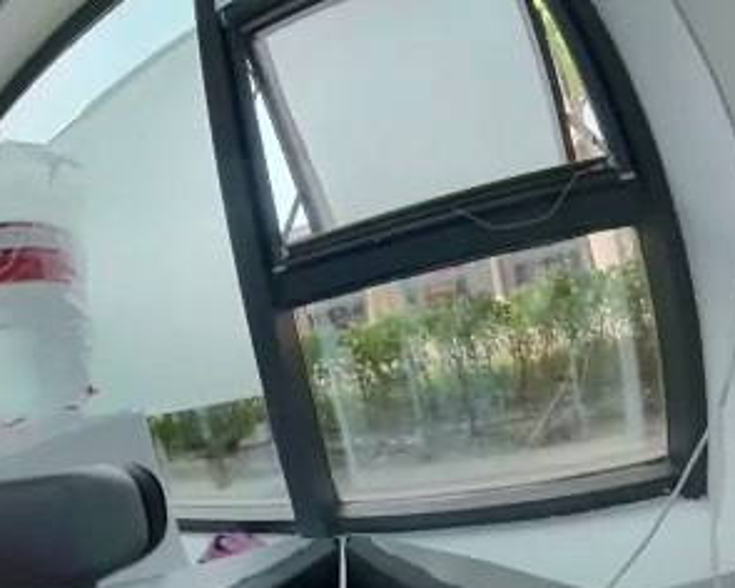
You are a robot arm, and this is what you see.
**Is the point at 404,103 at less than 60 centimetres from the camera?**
No

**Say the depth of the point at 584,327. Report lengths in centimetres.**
About 83.6 centimetres from the camera.

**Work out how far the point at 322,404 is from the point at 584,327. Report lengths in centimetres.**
Straight line: 69.7 centimetres.

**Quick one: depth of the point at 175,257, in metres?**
The camera is 1.069 metres from the point at 175,257.

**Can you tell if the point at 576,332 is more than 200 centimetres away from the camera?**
No

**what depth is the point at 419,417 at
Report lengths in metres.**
Approximately 0.923 metres.

